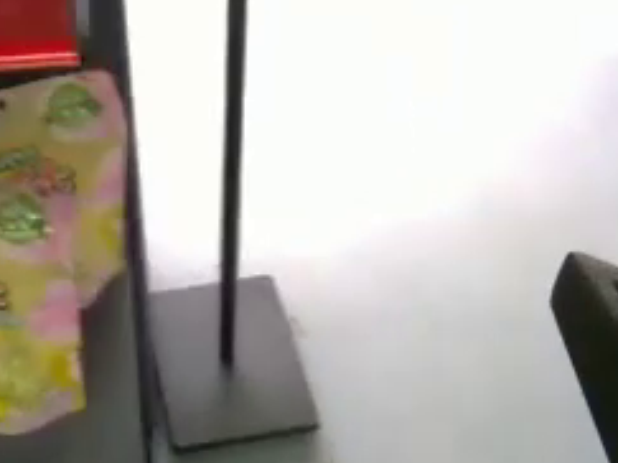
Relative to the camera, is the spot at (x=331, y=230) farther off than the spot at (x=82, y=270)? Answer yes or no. Yes.
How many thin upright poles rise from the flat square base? There is one pole rising from the base.
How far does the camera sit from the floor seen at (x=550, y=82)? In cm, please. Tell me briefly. The camera is 170 centimeters from the floor seen at (x=550, y=82).
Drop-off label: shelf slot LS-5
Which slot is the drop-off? The drop-off is shelf slot LS-5.
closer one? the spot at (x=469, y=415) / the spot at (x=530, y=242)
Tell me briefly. The closer one is the spot at (x=469, y=415).
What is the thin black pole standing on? The pole is standing on a flat dark square base.
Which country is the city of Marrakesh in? Morocco
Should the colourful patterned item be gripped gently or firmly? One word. Gently
